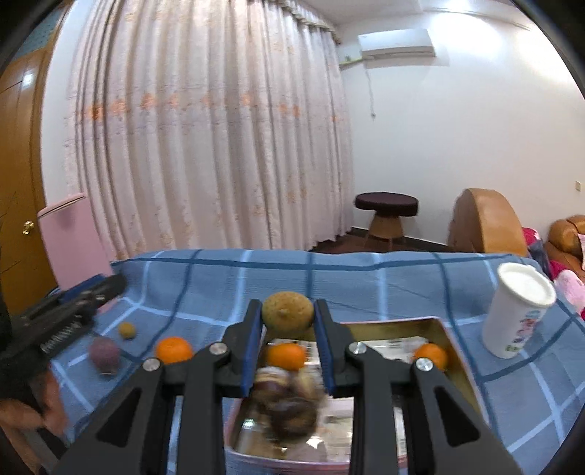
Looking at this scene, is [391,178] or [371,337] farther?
[391,178]

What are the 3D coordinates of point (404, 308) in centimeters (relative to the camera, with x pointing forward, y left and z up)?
(27.3, -16.5, -8.1)

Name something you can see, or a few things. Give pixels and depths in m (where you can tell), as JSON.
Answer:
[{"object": "blue checked cloth", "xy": [365, 285], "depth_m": 0.300}, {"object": "dull purple round fruit", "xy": [104, 354]}, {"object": "small yellow fruit", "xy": [127, 330], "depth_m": 0.258}]

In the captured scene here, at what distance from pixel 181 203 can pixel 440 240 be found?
246.5 centimetres

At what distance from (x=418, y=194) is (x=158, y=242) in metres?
2.383

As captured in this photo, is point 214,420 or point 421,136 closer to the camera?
point 214,420

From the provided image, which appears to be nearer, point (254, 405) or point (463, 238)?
point (254, 405)

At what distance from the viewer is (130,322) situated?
0.298 m

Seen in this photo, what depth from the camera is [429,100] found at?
4.999ft

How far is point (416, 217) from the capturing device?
214.9 cm

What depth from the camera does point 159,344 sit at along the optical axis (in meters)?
0.217

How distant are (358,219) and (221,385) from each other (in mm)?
2661

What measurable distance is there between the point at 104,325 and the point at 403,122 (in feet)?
8.626

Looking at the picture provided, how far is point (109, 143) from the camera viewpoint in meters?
0.689

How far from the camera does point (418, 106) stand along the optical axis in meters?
1.633

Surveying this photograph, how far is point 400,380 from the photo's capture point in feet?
0.208

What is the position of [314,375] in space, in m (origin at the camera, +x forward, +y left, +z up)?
(0.175, -0.025, -0.111)

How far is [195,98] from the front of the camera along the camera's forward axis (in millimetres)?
960
